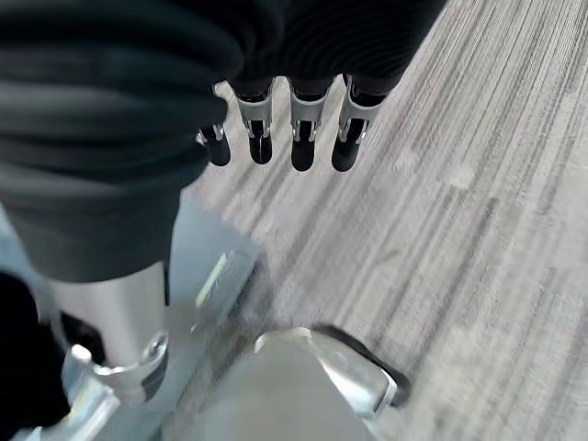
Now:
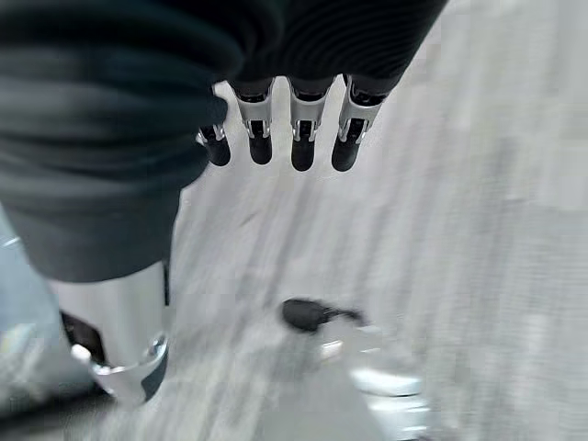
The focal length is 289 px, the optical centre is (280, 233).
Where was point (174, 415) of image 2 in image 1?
out of view
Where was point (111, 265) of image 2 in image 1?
on the gripper
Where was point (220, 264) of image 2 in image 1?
[365, 299]
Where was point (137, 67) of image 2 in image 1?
on the gripper
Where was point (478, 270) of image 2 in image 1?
out of view
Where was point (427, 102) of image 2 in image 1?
out of view
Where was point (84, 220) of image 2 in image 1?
on the gripper
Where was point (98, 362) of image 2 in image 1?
on the gripper
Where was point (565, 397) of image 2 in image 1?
out of view
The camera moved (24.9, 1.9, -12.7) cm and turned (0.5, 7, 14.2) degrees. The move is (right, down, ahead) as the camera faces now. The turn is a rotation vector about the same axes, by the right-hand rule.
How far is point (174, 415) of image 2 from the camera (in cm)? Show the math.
Match in image 1: out of view, so can't triangulate
Depth ≈ 60.2 cm
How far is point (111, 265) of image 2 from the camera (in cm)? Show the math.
Match in image 1: it moves with the camera, so can't triangulate
Depth ≈ 6.7 cm
